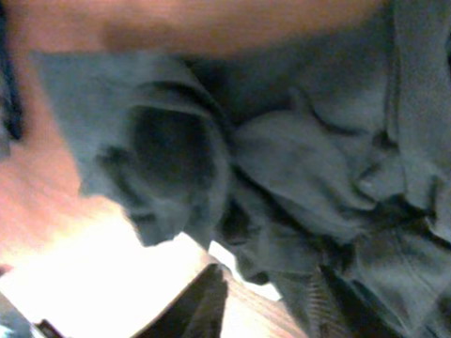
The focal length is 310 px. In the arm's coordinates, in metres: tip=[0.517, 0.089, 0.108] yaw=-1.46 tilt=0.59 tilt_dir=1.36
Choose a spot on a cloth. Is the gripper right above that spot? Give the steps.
Cloth: at (370, 161)
Where the gripper would land: (352, 199)
Offset right in the picture ≈ 0.008 m
Offset up in the picture ≈ 0.022 m
Picture right, in the arm's axes = (cos(yaw), sin(yaw)) = (cos(-1.46), sin(-1.46)) = (0.111, -0.994)
Picture up, in the arm's axes = (-sin(yaw), cos(yaw)) = (0.994, 0.111)
Move = offset right * picture right + offset up * picture up = 0.008 * (0.111, -0.994) + 0.022 * (0.994, 0.111) = (0.023, -0.006) m
New position = tip + move = (0.517, 0.089) + (0.023, -0.006) = (0.540, 0.083) m
Length of the move = sqrt(0.023^2 + (-0.006)^2) = 0.024 m
Lined up (within 0.02 m)? 0.024 >= 0.02, so no
